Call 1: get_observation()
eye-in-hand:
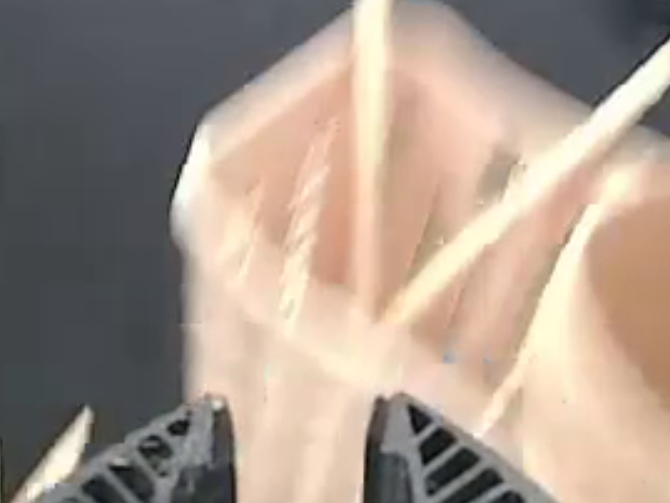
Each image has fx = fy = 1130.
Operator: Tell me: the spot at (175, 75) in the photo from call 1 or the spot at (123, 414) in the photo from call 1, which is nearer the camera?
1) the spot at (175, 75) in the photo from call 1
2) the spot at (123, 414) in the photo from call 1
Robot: 2)
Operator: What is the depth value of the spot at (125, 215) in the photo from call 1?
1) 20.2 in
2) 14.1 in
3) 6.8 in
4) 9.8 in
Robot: 2)
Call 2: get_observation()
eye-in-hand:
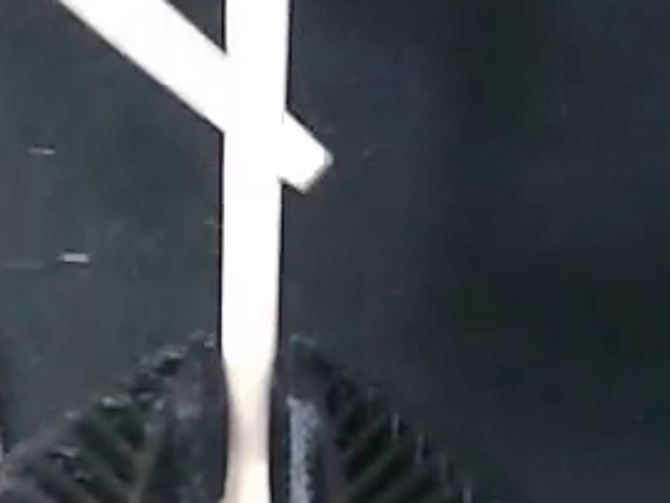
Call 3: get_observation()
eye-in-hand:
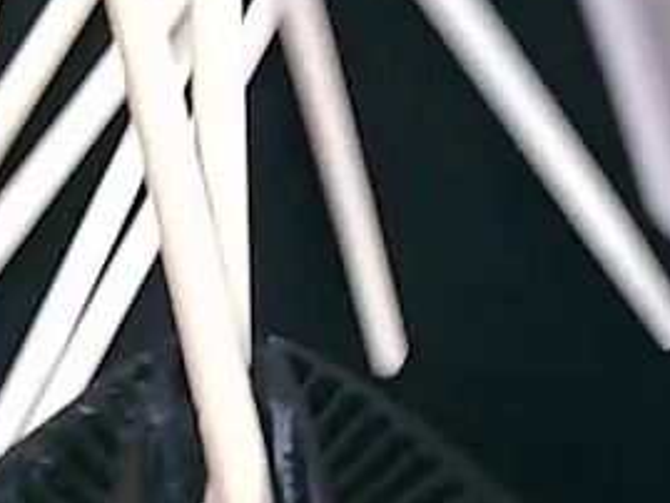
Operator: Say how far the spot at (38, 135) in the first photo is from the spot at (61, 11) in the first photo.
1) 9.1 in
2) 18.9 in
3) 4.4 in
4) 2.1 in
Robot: 4)
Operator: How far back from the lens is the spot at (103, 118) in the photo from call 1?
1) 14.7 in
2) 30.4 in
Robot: 1)
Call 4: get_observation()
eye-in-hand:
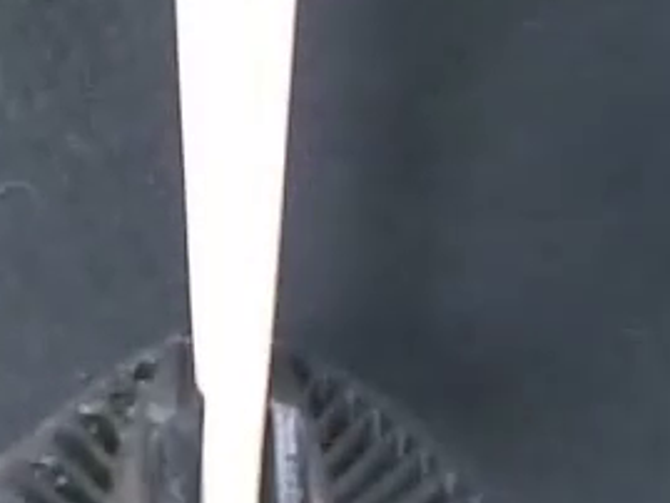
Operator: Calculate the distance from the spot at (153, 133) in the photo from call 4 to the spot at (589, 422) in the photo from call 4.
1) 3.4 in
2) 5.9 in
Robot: 1)
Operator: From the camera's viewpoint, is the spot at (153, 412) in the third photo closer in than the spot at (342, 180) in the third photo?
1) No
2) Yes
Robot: 2)
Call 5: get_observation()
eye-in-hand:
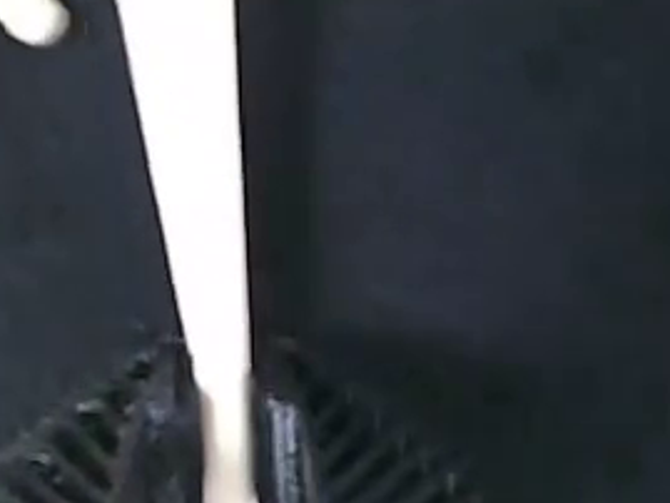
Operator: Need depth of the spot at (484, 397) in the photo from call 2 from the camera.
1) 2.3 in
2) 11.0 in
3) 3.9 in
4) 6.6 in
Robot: 4)
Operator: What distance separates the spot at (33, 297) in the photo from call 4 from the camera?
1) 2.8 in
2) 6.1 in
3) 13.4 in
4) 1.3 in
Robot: 2)
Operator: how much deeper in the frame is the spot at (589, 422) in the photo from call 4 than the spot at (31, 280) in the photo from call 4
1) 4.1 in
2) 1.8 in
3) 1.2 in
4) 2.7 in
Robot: 3)
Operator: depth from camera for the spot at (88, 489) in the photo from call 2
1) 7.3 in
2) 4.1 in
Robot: 2)
